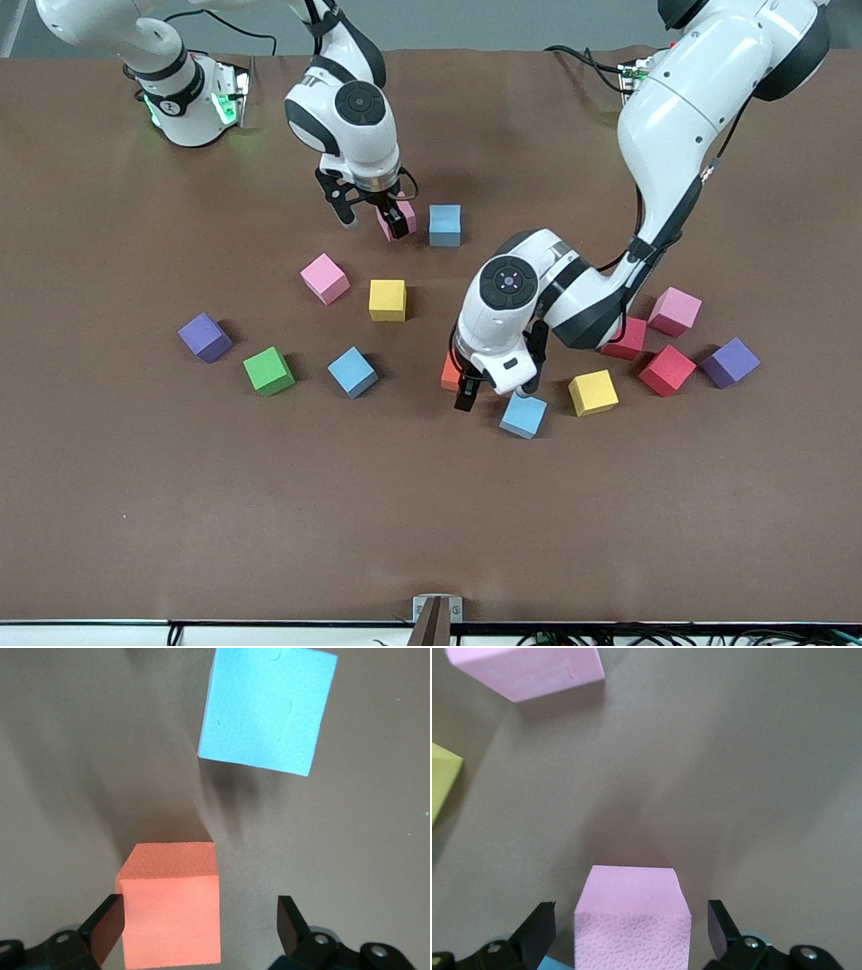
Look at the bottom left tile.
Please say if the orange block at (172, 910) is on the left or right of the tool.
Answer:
Left, I think.
